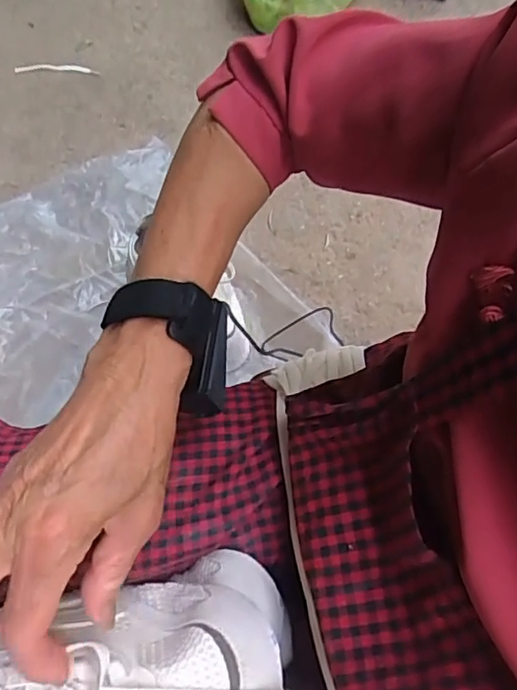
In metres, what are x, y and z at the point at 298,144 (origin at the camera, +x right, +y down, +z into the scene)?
(0.023, -0.118, 0.323)

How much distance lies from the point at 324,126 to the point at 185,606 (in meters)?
0.28

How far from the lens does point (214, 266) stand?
1.020 feet

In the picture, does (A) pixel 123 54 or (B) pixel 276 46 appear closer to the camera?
(B) pixel 276 46

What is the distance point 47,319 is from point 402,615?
0.67m

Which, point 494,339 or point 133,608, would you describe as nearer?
point 494,339

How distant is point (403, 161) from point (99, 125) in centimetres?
82.2

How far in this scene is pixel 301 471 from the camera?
35.2cm

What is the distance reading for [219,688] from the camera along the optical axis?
0.30m

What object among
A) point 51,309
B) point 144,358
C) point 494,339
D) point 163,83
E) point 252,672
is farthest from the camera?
point 163,83

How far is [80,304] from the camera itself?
83.5 cm

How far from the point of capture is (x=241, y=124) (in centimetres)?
32.3

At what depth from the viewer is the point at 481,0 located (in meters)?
1.11

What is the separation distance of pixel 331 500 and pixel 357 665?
80 mm

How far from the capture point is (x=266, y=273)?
0.87 m

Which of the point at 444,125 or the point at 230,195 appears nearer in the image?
the point at 444,125

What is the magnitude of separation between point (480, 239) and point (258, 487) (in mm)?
210

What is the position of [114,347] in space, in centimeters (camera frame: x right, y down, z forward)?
(-7.4, 0.1, 28.8)

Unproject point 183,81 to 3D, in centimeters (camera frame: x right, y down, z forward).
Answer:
(-14.0, -49.1, 101.2)

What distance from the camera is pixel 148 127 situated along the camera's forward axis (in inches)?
38.50

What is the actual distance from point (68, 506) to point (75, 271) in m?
0.67

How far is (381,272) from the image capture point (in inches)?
34.28

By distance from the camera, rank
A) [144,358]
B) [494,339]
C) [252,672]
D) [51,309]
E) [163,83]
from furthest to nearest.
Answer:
[163,83]
[51,309]
[252,672]
[144,358]
[494,339]
